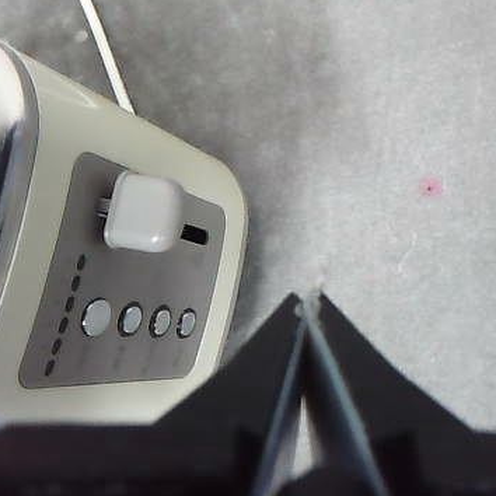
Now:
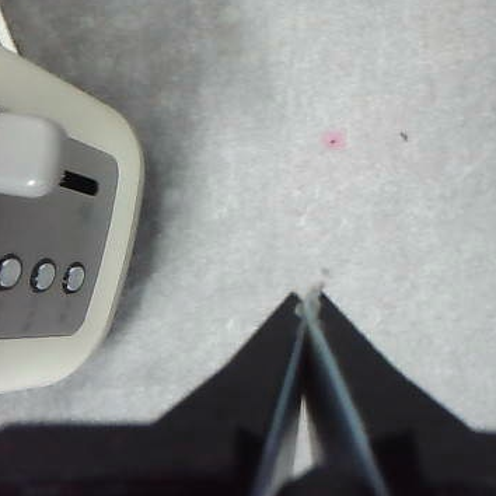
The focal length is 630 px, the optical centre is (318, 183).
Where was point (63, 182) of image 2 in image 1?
[180, 235]
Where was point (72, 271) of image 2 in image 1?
[185, 316]
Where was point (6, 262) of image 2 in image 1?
[129, 310]
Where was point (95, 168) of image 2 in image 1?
[206, 219]
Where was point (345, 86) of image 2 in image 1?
[440, 134]
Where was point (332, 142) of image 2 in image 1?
[429, 189]
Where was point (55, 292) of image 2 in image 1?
[170, 336]
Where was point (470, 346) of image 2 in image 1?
out of view
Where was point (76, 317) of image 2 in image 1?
[187, 360]
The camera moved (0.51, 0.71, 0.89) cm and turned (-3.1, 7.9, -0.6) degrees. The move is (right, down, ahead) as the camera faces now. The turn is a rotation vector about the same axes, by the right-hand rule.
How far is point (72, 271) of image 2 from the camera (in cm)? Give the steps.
Match in image 1: (185, 316)
Lens distortion: small
Without the rotation = (185, 316) rotated by (3.1, -7.9, 0.6) degrees = (91, 283)
Shift in x = 91 - 72 = 19 px
Pixels from centre = 91 - 318 = -227 px
Depth = (focal length · move right - pixels from centre · move ahead) / shift = (630 · 0.51 - (-227) · 0.89) / 19 = (321.3 - (-202.03)) / 19 = 523.33 / 19 = 27.5 cm
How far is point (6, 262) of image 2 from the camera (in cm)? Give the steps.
Match in image 1: (129, 310)
Lens distortion: small
Without the rotation = (129, 310) rotated by (3.1, -7.9, 0.6) degrees = (31, 278)
Shift in x = 31 - 6 = 25 px
Pixels from centre = 31 - 318 = -287 px
Depth = (focal length · move right - pixels from centre · move ahead) / shift = (630 · 0.51 - (-287) · 0.89) / 25 = (321.3 - (-255.43)) / 25 = 576.73 / 25 = 23.1 cm
